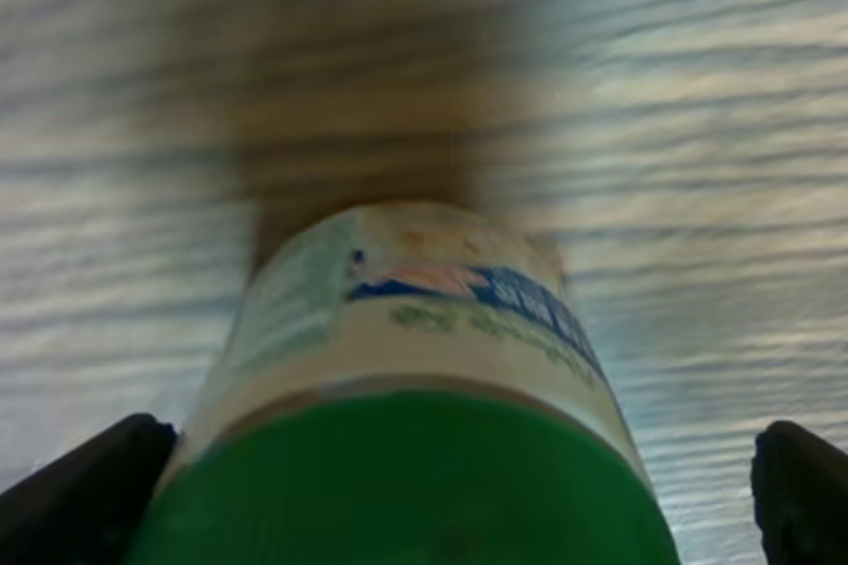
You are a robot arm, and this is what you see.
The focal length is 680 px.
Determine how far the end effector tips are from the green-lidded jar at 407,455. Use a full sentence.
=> The green-lidded jar at 407,455 is located 2.9 centimetres from the end effector's fingertips.
